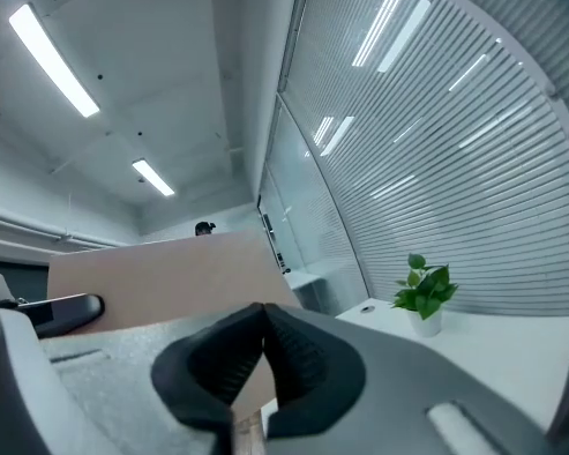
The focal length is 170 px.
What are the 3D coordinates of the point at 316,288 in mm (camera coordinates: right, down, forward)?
(385, 710, 2000)

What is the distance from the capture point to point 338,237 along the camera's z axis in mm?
1241

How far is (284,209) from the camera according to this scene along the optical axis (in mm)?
2293

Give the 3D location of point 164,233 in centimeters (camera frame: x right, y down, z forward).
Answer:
(-310.1, 19.6, 390.3)

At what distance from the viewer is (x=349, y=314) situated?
752 mm

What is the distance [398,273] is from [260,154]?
7.751 feet

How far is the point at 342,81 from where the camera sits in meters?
0.697

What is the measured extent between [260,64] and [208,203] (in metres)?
3.632

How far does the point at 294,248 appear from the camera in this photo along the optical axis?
2351 mm

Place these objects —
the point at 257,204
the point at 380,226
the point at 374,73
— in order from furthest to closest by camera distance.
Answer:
1. the point at 257,204
2. the point at 380,226
3. the point at 374,73

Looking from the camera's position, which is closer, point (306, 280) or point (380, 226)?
point (380, 226)

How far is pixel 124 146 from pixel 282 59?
2.799 m

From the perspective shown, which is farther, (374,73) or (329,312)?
(329,312)

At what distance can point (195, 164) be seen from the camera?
11.311 feet

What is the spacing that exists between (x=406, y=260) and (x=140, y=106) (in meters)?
3.186

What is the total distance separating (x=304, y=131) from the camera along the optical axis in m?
1.199

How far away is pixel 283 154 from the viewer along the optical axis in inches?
68.67
